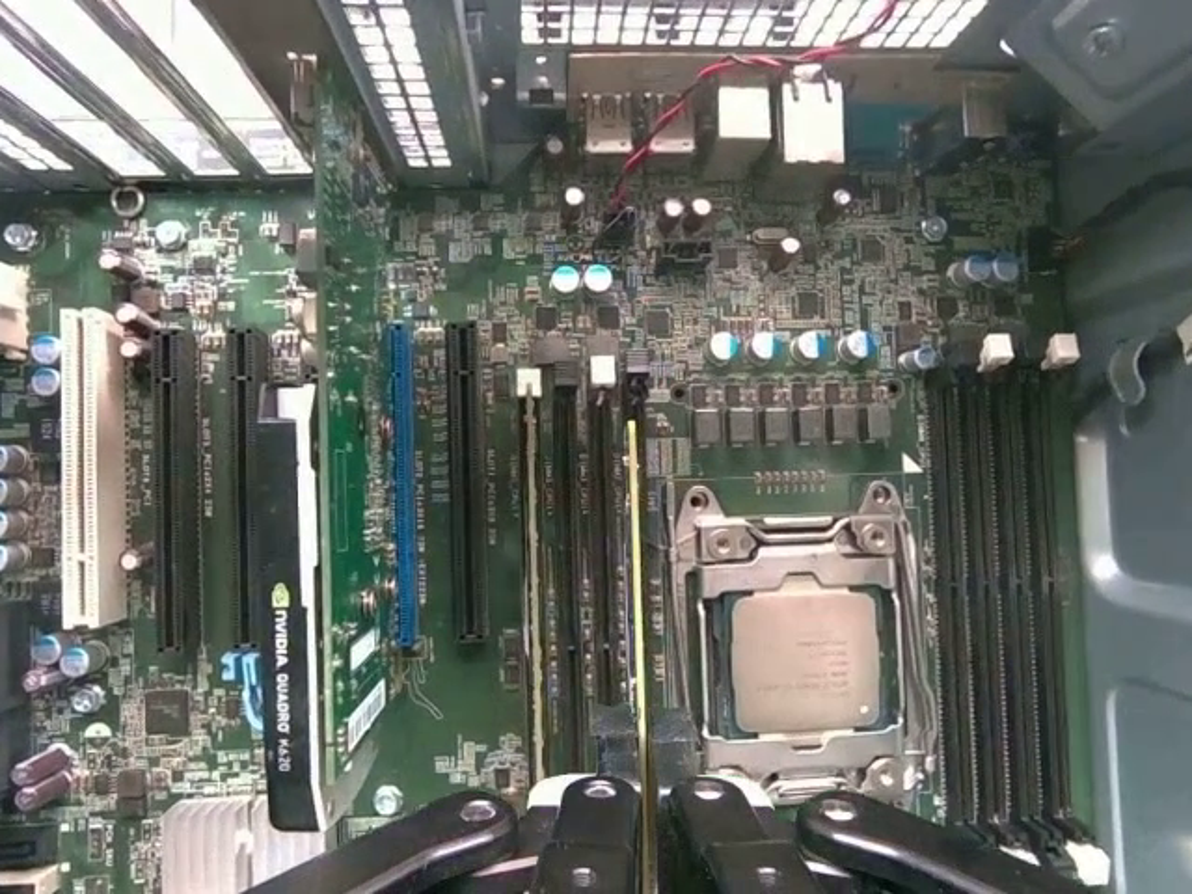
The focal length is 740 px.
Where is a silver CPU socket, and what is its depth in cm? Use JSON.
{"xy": [807, 654], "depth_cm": 21.3}
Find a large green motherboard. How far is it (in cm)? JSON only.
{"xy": [803, 298], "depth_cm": 22.4}
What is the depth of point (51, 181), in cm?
20.6
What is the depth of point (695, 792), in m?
0.108
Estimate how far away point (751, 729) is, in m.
0.211
